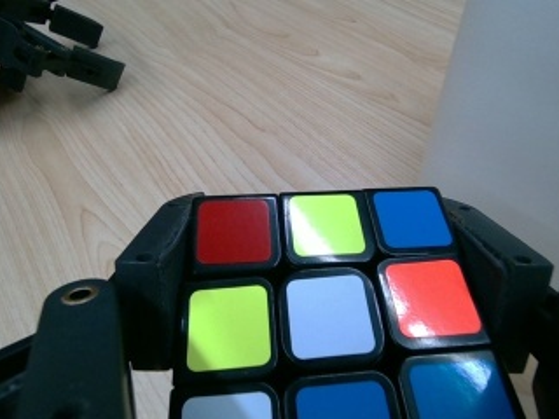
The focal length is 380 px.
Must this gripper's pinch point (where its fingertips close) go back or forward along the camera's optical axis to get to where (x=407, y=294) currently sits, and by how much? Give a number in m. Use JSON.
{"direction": "back", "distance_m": 0.034}

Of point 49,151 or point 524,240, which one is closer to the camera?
point 524,240

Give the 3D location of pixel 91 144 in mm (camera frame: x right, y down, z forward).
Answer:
(-137, -48, 277)

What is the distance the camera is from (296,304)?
78mm

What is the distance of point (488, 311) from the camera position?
0.07 meters

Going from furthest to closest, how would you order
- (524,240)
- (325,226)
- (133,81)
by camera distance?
1. (133,81)
2. (524,240)
3. (325,226)

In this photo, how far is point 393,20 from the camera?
13.89 inches

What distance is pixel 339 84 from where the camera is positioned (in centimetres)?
29.7

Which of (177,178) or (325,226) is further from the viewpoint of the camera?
(177,178)

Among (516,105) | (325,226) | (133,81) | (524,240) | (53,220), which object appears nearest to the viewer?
(325,226)

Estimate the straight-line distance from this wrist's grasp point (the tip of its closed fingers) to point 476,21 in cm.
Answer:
8.0

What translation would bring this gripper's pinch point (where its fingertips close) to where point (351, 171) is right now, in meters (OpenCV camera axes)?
(0.036, -0.030, 0.129)

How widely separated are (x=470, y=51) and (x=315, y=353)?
10.4 centimetres

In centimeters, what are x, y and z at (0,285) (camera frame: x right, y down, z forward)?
(-15.3, 4.2, 21.0)

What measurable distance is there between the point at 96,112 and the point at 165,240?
26.6 cm

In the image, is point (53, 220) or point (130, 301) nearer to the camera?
point (130, 301)

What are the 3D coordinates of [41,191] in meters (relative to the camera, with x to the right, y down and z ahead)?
(-0.157, -0.012, 0.251)

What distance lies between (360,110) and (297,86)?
5.6cm

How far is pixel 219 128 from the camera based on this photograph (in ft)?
0.91

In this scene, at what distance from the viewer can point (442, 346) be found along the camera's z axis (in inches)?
2.82

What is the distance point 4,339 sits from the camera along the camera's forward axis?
190 mm

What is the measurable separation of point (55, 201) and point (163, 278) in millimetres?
212

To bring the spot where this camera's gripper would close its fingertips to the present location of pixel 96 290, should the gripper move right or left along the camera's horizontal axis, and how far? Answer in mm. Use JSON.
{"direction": "left", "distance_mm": 43}

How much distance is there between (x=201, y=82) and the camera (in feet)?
1.03

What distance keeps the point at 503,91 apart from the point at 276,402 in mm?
107

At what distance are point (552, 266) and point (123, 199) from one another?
9.02 inches

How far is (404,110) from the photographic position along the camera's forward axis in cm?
27.4
